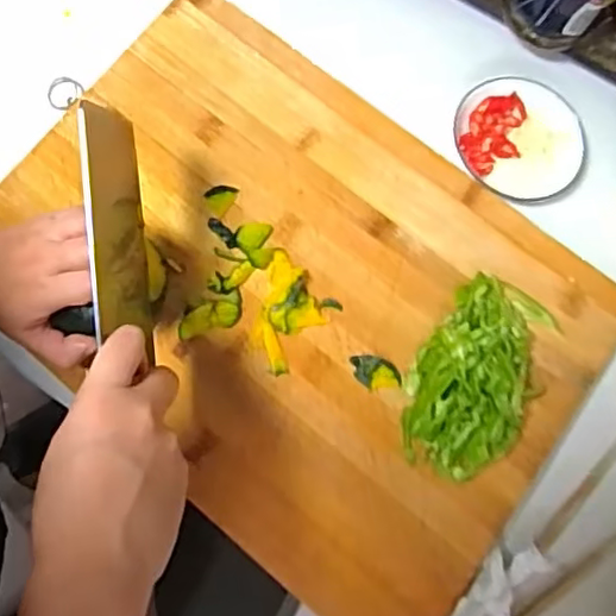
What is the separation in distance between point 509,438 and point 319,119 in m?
0.255

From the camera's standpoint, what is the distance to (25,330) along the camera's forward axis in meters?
0.435

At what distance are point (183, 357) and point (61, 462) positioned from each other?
0.170 meters

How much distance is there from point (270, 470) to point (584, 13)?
15.43 inches

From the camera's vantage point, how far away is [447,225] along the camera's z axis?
1.786ft

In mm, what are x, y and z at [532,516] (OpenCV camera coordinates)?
(143, 130, 548)

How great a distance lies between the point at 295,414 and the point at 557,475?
0.617 ft

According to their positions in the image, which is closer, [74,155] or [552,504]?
[74,155]

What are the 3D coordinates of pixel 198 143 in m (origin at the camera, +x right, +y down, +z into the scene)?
(-0.085, -0.126, 0.513)

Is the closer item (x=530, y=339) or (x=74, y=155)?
(x=74, y=155)

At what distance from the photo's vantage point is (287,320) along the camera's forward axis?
513 millimetres

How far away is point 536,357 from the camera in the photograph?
54.3 centimetres

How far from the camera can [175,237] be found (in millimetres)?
503

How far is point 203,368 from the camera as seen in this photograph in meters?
0.505

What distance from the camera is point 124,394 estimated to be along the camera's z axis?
355mm

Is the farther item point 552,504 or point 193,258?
point 552,504

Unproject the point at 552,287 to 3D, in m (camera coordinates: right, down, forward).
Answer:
(0.172, -0.023, 0.555)

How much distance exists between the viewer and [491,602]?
517mm

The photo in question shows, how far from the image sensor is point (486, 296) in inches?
20.93

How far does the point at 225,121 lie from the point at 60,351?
0.212m

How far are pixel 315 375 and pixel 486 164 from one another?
0.207 metres
